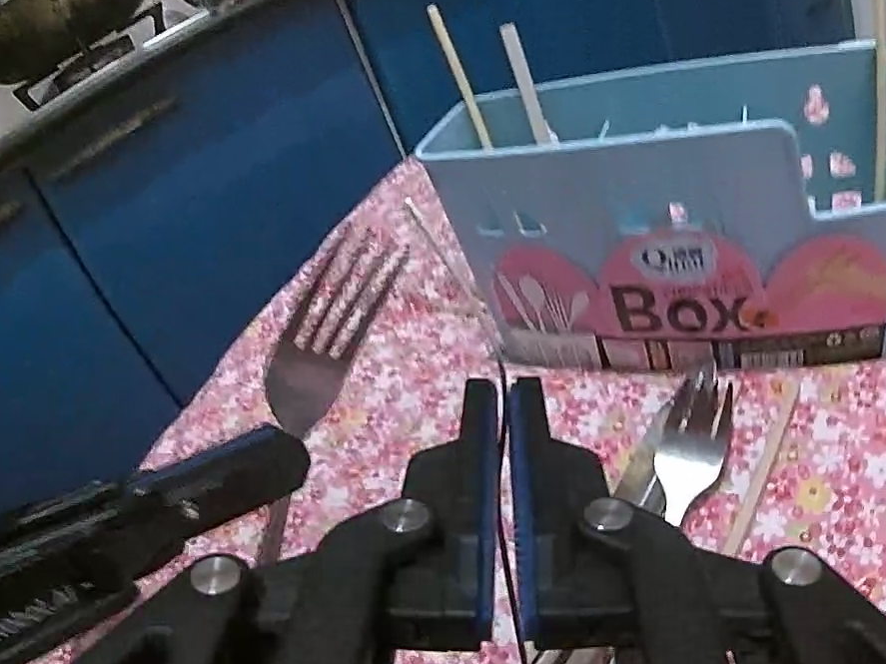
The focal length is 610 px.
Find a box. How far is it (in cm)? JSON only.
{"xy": [696, 216], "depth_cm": 20.2}
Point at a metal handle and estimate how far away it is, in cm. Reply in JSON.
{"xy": [153, 112], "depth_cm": 53.1}
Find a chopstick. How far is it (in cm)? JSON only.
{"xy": [436, 17], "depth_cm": 27.7}
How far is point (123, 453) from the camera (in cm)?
59.2
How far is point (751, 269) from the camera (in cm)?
20.7
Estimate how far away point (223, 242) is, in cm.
61.9
